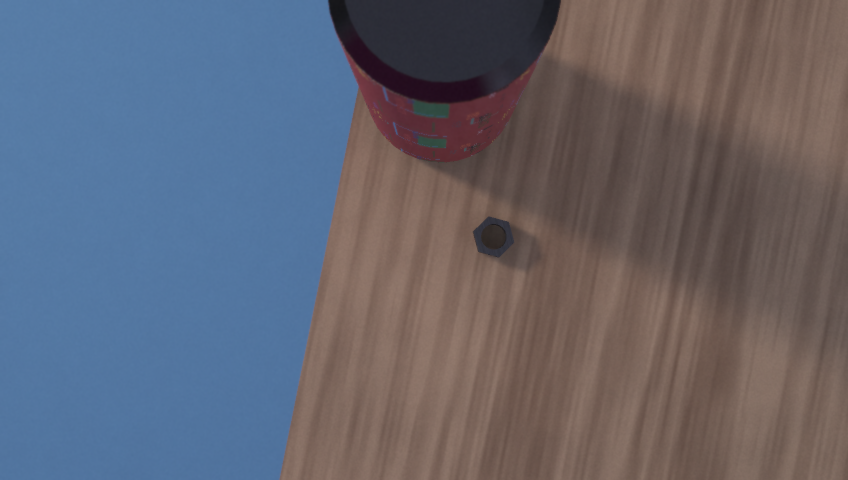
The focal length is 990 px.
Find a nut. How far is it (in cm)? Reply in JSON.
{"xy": [507, 236], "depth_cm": 34.4}
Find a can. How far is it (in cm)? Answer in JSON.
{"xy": [443, 67], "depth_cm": 21.8}
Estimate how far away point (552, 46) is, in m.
0.353
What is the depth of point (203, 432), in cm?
105.9
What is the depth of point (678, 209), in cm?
35.0
